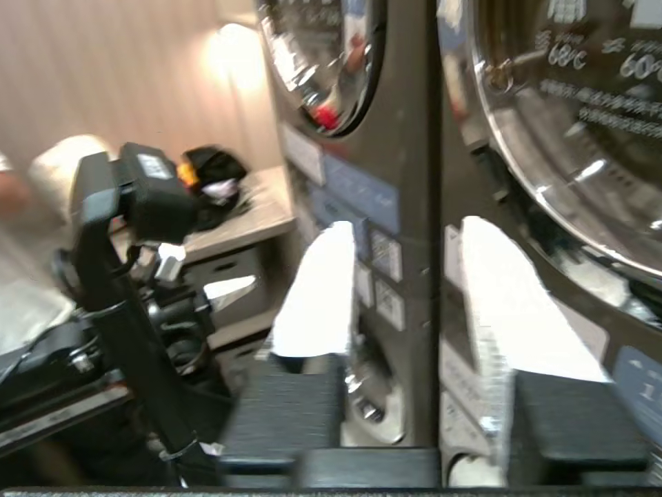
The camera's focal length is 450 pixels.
Please report the distance between the lens and the spot at x=647, y=266. [feet]
about 1.3 feet
With the spot at x=605, y=218 as zero, what's the depth of the counter at x=245, y=215? [feet]
about 3.9 feet
Is the spot at x=194, y=182 out past 3 feet from the camera?
yes
